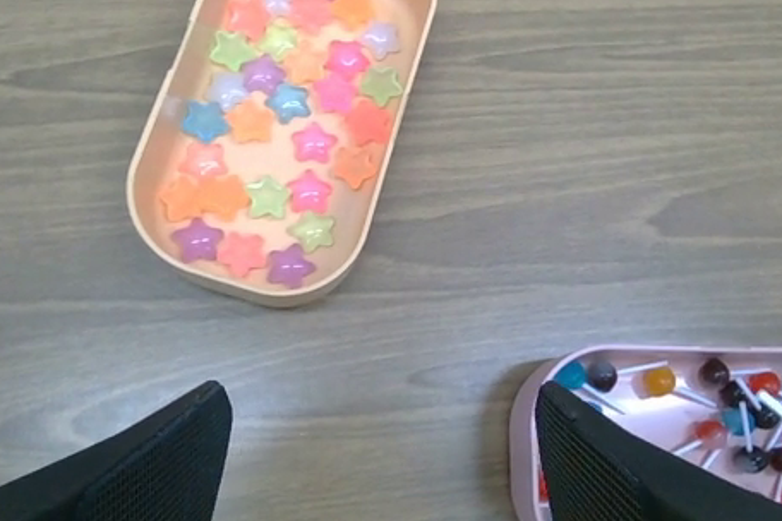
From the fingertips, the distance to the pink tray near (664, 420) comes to 0.237 meters.
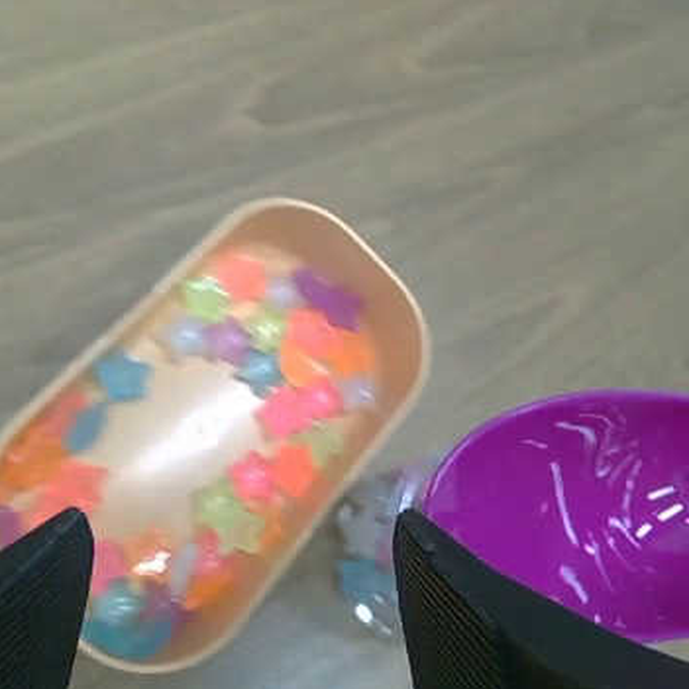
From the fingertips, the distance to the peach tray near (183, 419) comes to 0.166 meters.
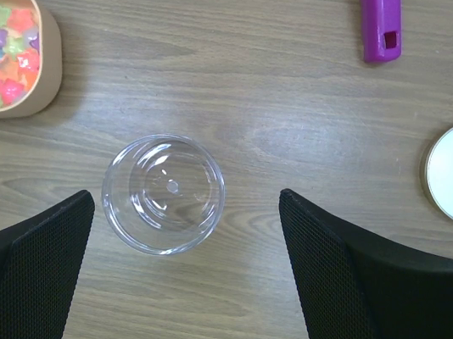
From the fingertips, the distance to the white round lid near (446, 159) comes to 0.235 meters.
